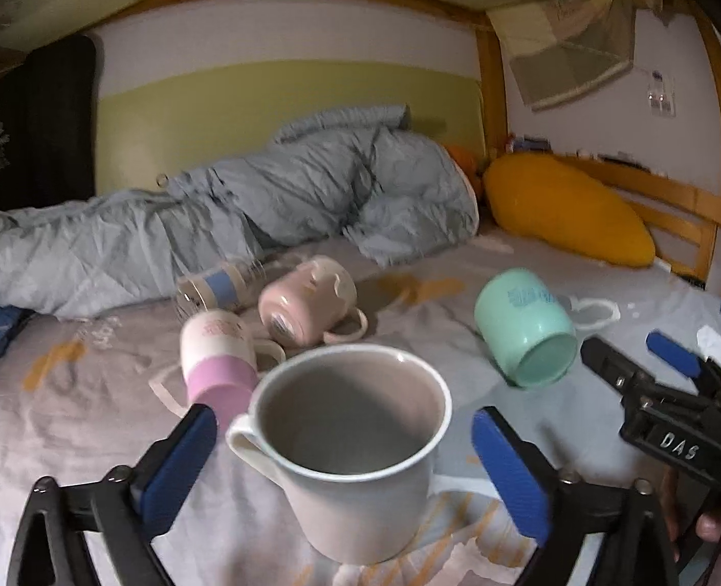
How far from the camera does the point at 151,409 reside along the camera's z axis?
0.242 meters

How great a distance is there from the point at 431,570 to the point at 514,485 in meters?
0.110

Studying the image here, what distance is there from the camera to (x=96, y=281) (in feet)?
1.285

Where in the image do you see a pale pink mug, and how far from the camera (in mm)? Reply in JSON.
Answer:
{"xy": [308, 304], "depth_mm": 319}

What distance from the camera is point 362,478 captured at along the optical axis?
8.7 centimetres

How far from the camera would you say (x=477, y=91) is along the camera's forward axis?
3.487ft

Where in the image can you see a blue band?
[216, 291]

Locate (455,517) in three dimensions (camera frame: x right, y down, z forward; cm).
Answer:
(6.2, 13.7, 15.3)

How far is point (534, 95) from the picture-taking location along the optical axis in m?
0.850

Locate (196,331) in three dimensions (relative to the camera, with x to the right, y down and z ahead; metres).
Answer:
(-0.151, 0.034, 0.261)

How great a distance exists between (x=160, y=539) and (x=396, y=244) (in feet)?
1.799

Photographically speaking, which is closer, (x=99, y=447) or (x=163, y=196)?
(x=99, y=447)

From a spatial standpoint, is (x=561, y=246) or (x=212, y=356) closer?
(x=212, y=356)

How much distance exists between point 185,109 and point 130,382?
832mm

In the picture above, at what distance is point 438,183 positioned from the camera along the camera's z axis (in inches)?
30.96

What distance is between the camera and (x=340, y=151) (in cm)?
69.3

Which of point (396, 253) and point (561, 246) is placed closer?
point (396, 253)

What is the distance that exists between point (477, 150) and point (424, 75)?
38.9 cm

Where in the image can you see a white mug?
[359,468]

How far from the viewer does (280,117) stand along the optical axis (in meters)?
0.849
